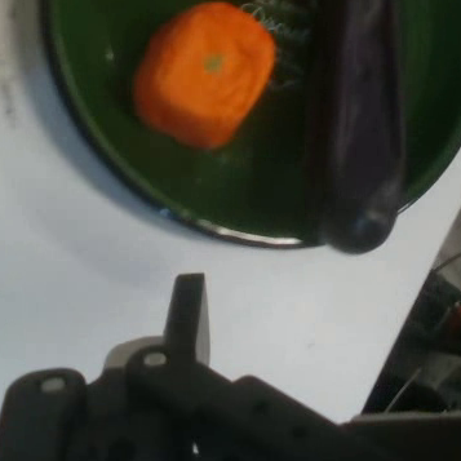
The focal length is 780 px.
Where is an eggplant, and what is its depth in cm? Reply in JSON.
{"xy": [357, 122], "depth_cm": 36.4}
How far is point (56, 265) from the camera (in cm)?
35.8
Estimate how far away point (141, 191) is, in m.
0.347
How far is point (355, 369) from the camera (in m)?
0.400
